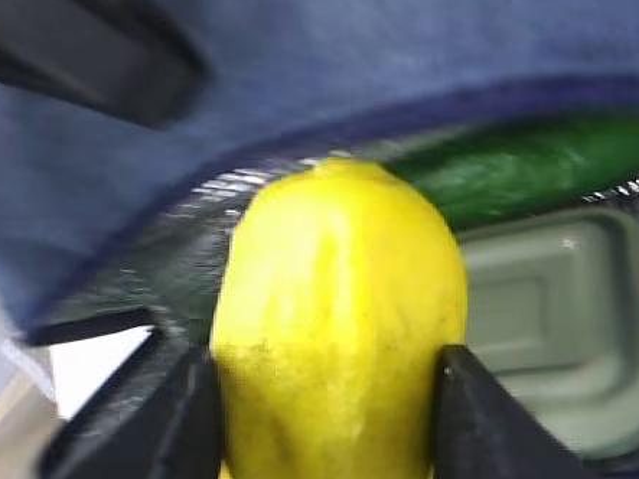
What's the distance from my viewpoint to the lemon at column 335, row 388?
roughly 4.1 inches
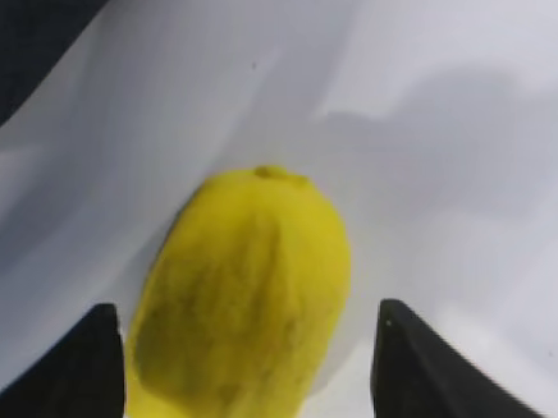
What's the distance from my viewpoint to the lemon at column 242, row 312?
roughly 4.7 inches
